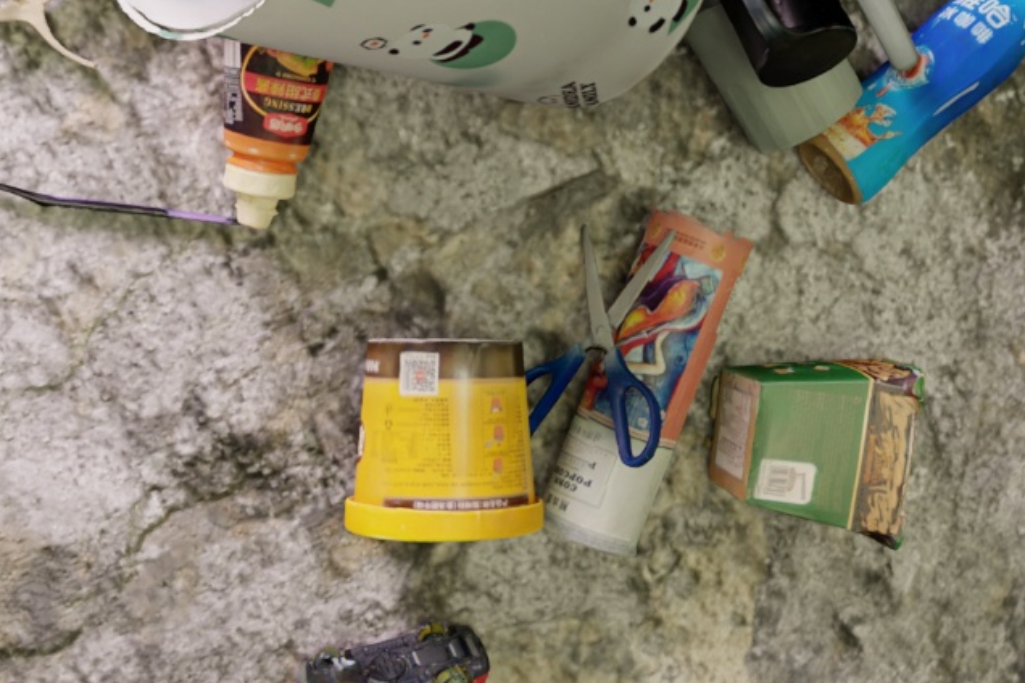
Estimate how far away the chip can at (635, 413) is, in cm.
93.8
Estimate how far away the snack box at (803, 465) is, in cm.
95.8
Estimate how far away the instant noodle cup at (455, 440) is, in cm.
88.4
